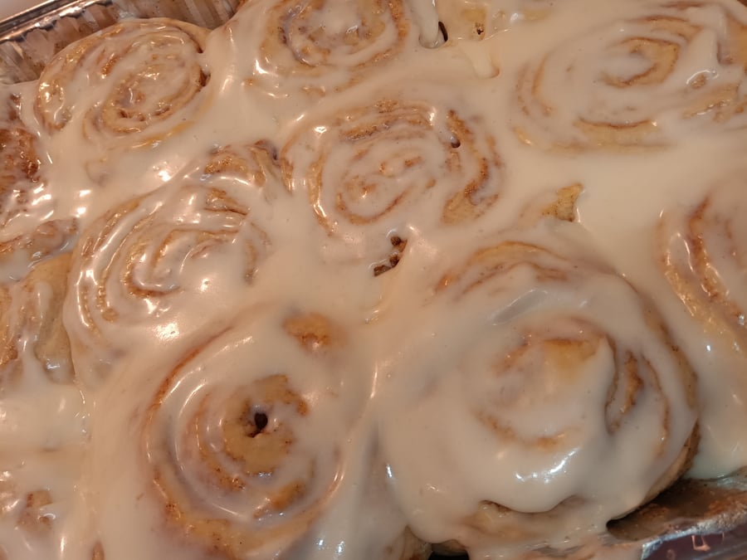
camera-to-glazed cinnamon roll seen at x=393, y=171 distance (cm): 35.2
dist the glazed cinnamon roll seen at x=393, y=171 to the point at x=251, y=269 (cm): 5.9
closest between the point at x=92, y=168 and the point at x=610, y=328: point at x=610, y=328
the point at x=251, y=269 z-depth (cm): 34.7
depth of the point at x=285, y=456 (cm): 31.1
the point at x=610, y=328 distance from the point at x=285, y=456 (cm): 10.6
